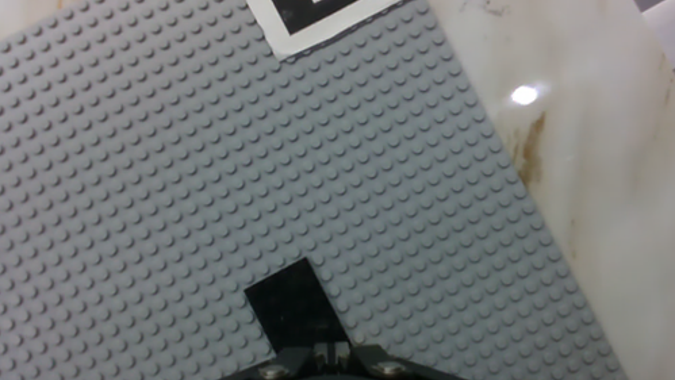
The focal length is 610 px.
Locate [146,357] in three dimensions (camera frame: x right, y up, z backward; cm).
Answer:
(-8.5, -7.5, -27.5)

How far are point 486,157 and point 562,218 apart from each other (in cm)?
4.5

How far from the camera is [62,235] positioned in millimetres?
276

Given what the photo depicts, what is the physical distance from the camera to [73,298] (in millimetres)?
277

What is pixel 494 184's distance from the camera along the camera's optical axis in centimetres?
27.8

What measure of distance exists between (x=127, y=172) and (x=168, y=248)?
0.039 m

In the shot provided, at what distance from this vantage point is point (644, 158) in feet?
0.922

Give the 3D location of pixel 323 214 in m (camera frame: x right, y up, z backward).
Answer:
(-0.006, -0.011, -0.278)

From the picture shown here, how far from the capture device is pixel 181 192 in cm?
27.7

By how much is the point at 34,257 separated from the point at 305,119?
13.6 centimetres

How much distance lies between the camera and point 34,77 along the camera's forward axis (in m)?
0.279

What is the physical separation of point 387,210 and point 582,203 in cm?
9.0

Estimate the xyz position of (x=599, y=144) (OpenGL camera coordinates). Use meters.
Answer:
(0.121, 0.021, -0.281)

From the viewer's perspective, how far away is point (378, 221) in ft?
0.910

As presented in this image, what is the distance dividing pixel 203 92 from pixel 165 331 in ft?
0.359

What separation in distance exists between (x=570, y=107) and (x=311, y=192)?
0.125 meters

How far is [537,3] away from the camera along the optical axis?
28.2 cm

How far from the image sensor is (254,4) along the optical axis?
0.913 ft
